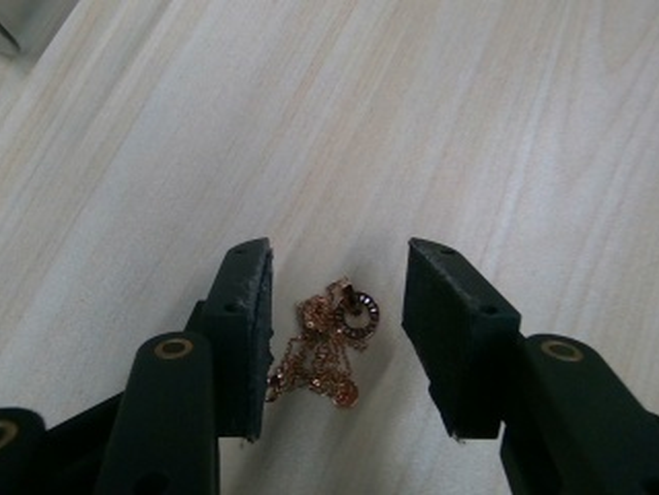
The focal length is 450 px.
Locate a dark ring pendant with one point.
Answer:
(371, 310)

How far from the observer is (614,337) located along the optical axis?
12.5 centimetres

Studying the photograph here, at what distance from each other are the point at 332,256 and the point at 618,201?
0.279ft

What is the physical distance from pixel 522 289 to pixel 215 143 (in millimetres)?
93

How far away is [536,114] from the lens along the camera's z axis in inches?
5.36

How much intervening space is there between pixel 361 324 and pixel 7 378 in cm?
9.0

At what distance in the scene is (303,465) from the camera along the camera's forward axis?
0.360 ft

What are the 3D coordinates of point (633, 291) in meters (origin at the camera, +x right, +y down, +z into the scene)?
(0.084, 0.012, 0.128)

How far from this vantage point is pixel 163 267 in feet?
0.376

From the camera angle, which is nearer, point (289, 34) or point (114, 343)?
point (114, 343)

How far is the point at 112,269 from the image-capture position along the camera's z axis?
0.113 m

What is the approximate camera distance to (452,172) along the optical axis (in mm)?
129

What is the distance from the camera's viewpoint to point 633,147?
138 mm

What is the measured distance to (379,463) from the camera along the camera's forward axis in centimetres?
11.2

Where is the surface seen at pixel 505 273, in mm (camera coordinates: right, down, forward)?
(48, 7, 125)

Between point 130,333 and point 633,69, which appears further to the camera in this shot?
point 633,69

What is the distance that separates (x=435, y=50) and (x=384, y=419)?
107 mm
